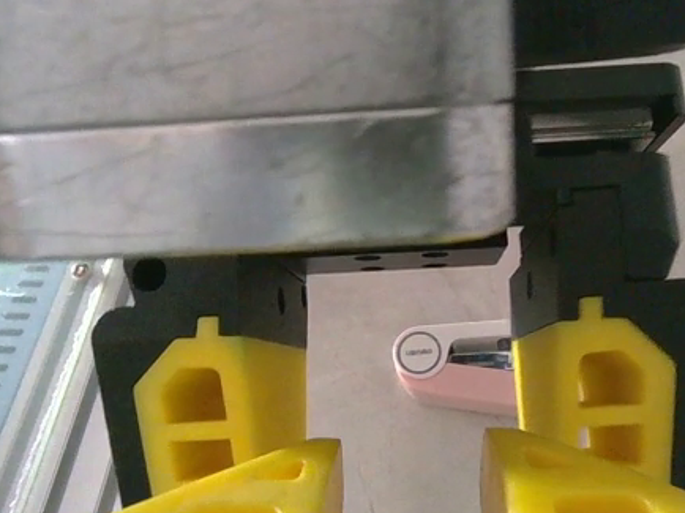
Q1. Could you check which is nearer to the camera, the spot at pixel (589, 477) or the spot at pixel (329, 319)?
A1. The spot at pixel (589, 477)

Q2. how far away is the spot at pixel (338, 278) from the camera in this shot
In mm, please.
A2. Around 355 millimeters

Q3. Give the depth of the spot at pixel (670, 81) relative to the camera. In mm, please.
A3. Around 98 millimeters

